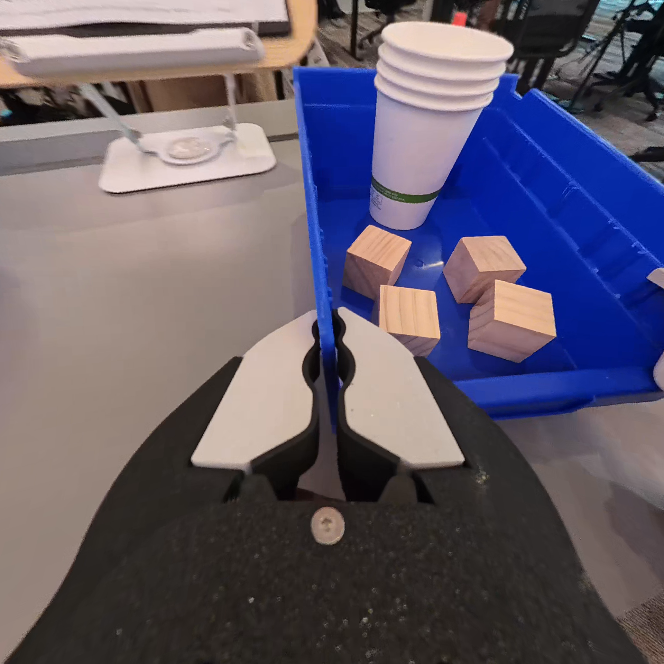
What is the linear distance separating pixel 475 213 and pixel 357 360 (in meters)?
0.296

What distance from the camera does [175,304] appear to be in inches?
9.83

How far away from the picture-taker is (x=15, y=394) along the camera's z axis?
0.201m

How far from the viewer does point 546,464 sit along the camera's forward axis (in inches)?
6.93

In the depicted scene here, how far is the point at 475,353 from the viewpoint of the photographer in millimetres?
212

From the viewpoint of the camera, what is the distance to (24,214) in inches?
12.81

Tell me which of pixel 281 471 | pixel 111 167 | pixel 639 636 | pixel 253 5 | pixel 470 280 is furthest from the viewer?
pixel 111 167

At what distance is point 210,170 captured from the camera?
1.240ft

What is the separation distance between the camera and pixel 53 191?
0.353m

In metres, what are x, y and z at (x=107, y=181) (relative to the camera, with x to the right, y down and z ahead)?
(-0.289, -0.193, 0.359)

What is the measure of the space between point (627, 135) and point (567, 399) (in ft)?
10.994

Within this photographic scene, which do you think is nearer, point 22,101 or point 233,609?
point 233,609

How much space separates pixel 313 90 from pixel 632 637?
0.410 metres

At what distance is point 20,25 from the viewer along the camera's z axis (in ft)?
0.749

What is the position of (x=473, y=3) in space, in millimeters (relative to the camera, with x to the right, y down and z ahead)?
(1467, -3406, 2893)

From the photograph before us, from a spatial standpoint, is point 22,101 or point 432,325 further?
point 22,101

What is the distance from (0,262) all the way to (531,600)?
0.446 metres

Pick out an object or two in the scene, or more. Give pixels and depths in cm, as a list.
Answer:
- blue plastic bin [560,230]: 21.9 cm
- grey table [144,287]: 26.1 cm
